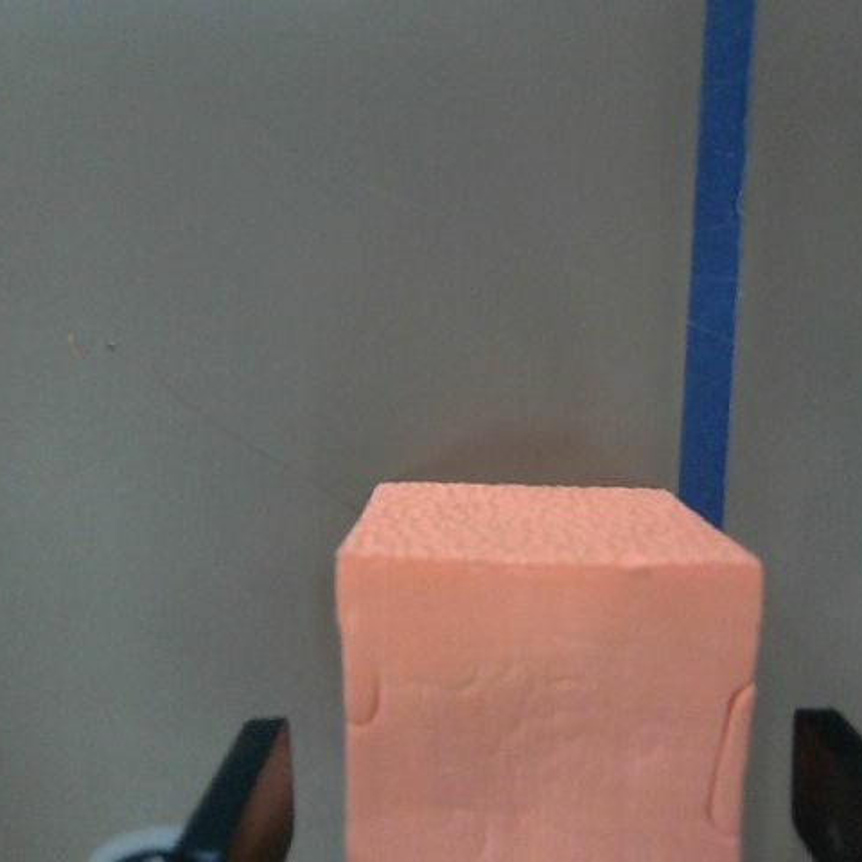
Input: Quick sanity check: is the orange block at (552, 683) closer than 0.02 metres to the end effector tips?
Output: Nope
